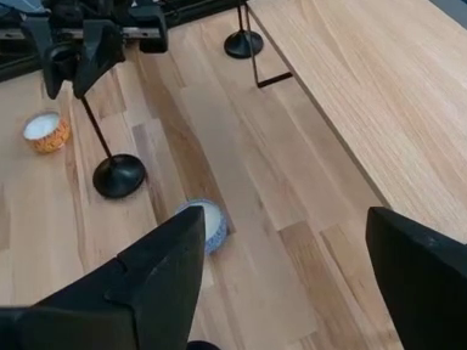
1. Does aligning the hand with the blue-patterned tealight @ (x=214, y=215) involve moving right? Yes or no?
no
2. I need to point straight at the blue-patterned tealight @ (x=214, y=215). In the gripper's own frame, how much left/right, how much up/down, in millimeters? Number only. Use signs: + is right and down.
[-60, 173]
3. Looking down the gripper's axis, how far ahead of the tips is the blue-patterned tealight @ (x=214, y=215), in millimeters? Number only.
311
